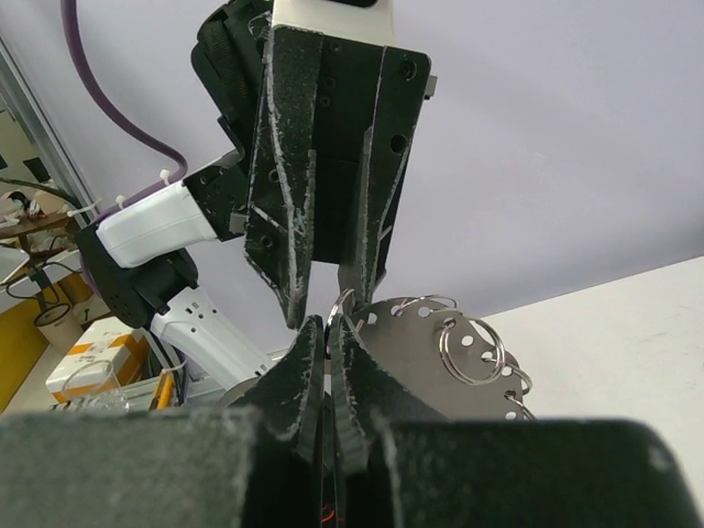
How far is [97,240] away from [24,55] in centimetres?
32.2

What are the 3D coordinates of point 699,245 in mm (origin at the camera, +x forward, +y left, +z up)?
(875, -625, 33)

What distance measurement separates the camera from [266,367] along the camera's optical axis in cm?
56.7

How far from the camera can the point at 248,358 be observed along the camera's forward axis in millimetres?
554

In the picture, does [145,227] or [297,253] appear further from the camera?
[145,227]

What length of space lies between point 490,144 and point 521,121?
56 millimetres

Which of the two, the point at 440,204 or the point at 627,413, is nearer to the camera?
the point at 627,413

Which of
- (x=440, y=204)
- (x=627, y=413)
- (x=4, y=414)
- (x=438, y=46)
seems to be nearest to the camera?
(x=627, y=413)

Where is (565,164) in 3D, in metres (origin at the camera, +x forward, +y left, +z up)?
(0.762, -0.337, 0.157)

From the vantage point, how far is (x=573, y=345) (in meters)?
0.715

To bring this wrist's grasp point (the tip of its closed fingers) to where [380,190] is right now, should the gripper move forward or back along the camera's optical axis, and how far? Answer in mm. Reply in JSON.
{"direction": "forward", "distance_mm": 51}

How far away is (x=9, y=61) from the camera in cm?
58.5

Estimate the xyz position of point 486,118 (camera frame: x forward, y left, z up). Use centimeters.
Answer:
(70.9, -19.8, 21.5)

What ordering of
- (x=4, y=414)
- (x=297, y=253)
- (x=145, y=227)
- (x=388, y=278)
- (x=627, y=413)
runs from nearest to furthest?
(x=297, y=253) → (x=145, y=227) → (x=627, y=413) → (x=388, y=278) → (x=4, y=414)

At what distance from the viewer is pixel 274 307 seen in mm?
850

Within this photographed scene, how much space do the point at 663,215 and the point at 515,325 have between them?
33.0 centimetres

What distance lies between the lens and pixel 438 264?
81.9 centimetres

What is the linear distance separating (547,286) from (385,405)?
86.3cm

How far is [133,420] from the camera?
0.108 ft

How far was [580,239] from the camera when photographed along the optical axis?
32.78 inches

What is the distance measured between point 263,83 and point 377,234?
0.268 feet

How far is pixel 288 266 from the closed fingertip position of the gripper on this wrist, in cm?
4.1

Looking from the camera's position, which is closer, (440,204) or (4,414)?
(440,204)

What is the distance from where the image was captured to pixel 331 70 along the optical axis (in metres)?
0.206

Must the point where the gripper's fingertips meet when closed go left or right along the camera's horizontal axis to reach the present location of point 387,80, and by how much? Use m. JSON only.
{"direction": "right", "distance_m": 0.022}

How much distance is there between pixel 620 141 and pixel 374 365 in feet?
2.636

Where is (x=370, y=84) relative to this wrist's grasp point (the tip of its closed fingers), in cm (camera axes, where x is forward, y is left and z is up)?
(5.7, -1.5, 9.7)
